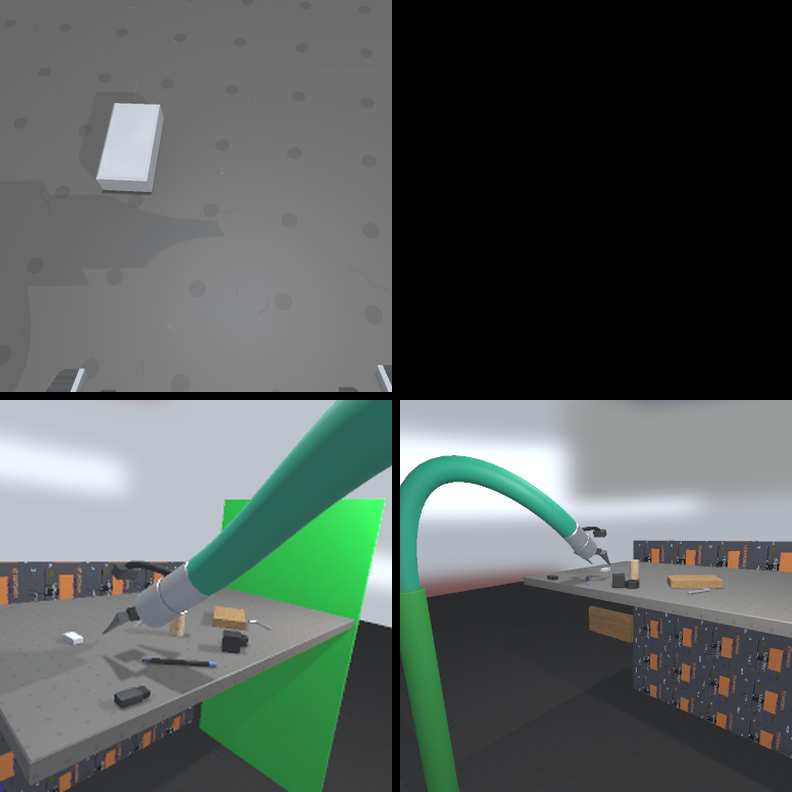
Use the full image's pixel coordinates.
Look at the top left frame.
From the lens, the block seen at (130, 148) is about 6.3 in away.
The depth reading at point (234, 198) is 6.3 in.
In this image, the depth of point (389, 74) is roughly 7.2 in.
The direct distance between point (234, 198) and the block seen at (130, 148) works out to 2.0 in.
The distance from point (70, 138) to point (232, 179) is 3.3 in.
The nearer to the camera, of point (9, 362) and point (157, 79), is point (9, 362).
